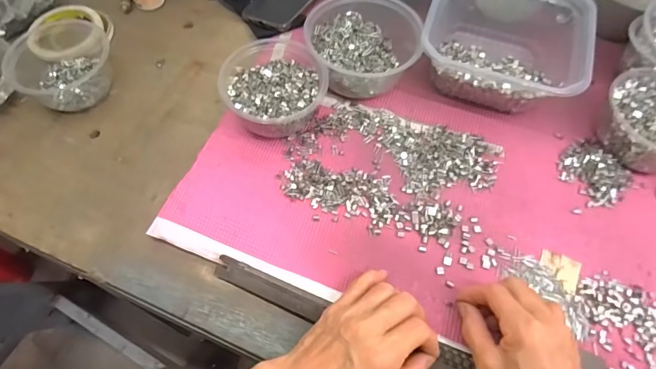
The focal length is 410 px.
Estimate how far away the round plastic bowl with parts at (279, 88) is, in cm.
47.0
